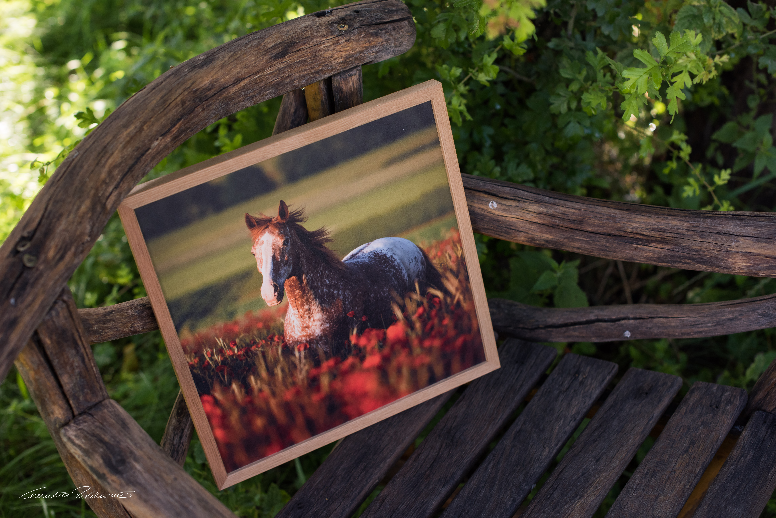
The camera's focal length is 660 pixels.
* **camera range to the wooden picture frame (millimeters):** 772
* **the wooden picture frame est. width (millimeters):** 428
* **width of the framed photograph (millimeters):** 415
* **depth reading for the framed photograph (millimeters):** 825
